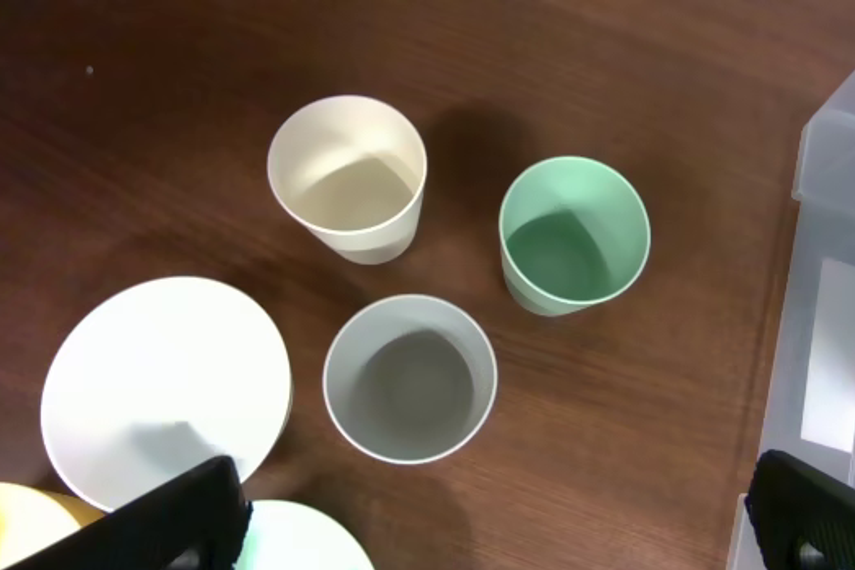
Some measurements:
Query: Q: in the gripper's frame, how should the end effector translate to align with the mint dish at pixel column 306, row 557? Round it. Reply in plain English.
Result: Roughly 11 cm to the left and 19 cm down.
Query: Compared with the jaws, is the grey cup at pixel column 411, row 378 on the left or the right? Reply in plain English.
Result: Easy: left.
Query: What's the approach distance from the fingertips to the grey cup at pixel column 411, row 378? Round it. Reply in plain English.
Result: Roughly 20 cm ahead of the tips.
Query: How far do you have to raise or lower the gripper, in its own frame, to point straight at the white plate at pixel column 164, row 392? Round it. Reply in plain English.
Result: The gripper's vertical error to the white plate at pixel column 164, row 392, expressed in its own frame, is 11 cm down.
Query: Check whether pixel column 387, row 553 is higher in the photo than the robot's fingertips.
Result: No.
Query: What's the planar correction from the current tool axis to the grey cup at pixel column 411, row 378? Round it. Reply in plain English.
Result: The in-plane displacement from the gripper axis to the grey cup at pixel column 411, row 378 amounts to 6 cm to the left and 11 cm down.
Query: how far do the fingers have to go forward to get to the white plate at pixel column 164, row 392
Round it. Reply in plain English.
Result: The white plate: 18 cm.
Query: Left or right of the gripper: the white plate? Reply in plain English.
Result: For the white plate, it's left.
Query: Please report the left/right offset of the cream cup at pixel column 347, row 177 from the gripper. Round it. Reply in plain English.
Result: Approximately 10 cm to the left.
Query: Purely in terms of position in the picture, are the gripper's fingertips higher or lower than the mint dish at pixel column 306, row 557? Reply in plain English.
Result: The gripper's fingertips are higher in the picture.
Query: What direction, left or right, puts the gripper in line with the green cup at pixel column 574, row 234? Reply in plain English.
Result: Pretty sure it's right.
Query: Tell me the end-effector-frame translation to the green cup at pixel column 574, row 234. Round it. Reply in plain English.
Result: Using the gripper's own axes, the move from the fingertips to the green cup at pixel column 574, row 234 is 5 cm to the right, 4 cm down and 25 cm forward.
